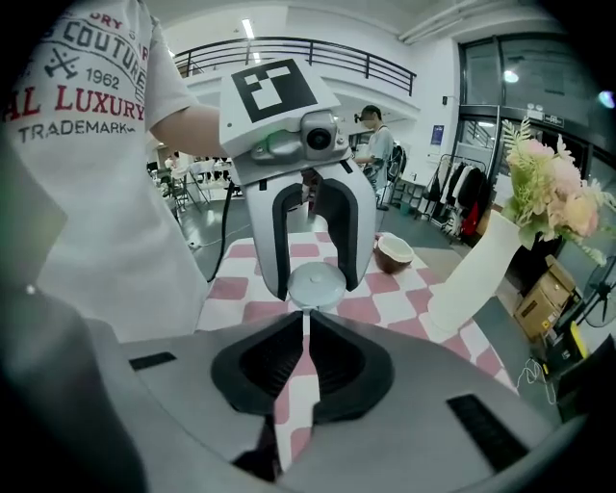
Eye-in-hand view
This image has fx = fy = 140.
Prompt: Checking: how far is the surface at (211, 172) from my camera right now? Measure in meters. Roughly is fine. Digits only.
Response: 2.7

Prompt: Could you estimate how far the surface at (431, 162) is from the camera? Measure in meters. Roughly is fine. Digits only.
Response: 2.3

Prompt: Could you check if the surface at (437, 205) is closer to the camera than 5 metres? True or false?
Response: true

Prompt: How far from the surface at (211, 172) is the surface at (431, 162)? Measure in meters. Roughly is fine. Digits only.
Response: 4.7

Prompt: quick q: the surface at (350, 256) under 0.17 metres from the cam? True or false?
Response: true

